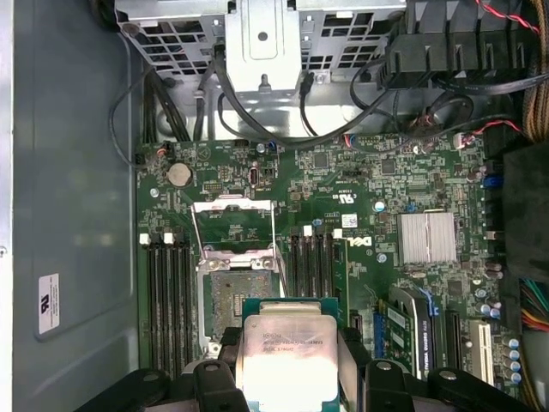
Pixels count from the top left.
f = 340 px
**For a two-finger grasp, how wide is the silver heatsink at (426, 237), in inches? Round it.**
approx. 2 inches

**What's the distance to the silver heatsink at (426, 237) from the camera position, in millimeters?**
approx. 281 millimeters

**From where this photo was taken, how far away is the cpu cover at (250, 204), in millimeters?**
approx. 246 millimeters

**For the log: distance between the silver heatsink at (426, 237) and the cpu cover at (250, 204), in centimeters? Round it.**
approx. 15 centimeters

